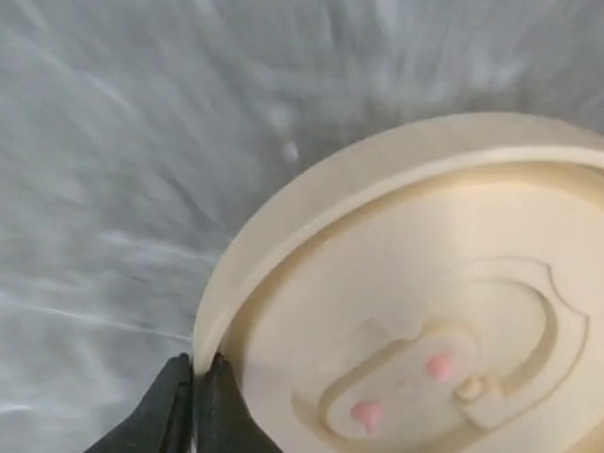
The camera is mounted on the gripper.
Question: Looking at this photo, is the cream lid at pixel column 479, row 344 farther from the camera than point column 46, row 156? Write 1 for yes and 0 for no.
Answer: 0

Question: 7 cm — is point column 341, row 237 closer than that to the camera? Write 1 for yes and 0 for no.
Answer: 0

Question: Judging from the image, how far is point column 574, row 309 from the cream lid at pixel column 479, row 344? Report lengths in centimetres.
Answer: 2.1 cm

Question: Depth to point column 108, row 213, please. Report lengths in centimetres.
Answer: 18.6 cm

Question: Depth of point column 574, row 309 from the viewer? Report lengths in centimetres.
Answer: 15.2 cm

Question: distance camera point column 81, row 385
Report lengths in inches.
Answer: 8.3 in

